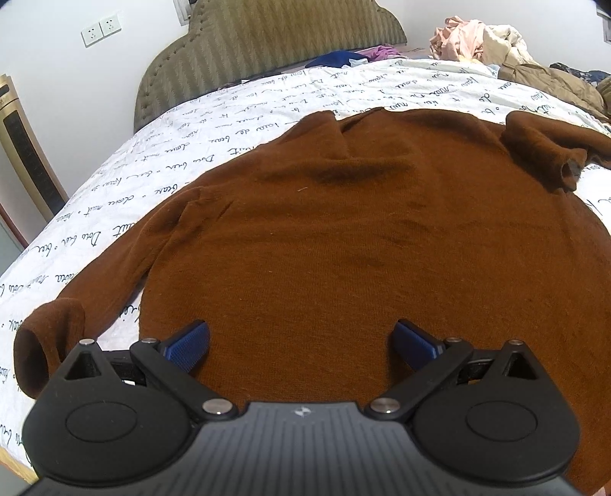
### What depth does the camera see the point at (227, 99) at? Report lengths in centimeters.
approximately 63.0 cm

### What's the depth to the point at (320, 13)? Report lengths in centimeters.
approximately 125.0 cm

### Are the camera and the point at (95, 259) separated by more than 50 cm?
no

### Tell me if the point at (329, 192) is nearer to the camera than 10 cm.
no

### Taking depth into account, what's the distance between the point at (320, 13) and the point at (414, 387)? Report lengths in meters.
approximately 1.884 m

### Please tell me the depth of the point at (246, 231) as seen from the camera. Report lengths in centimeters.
approximately 23.3 cm

